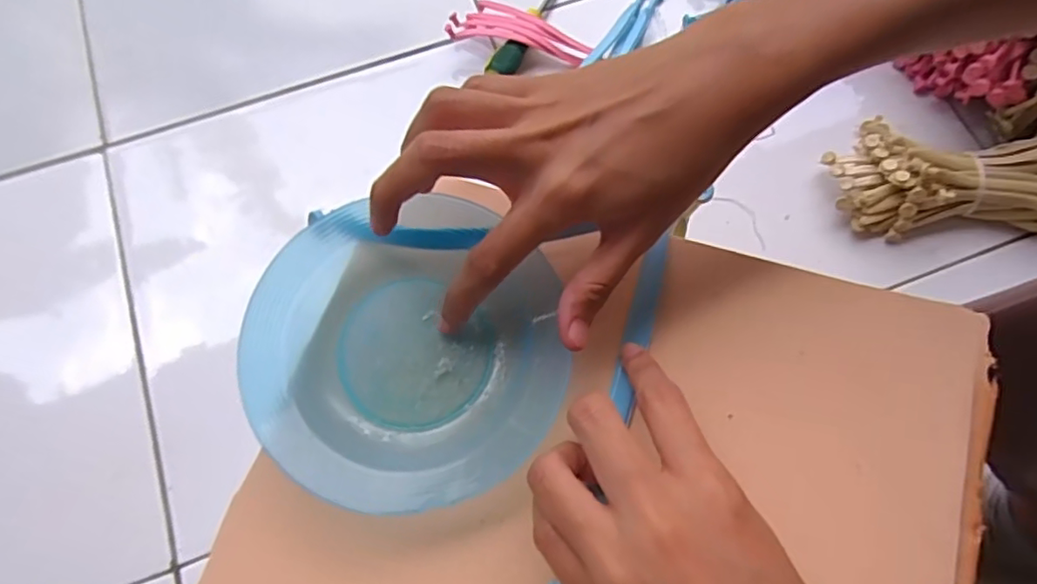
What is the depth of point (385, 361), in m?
0.240
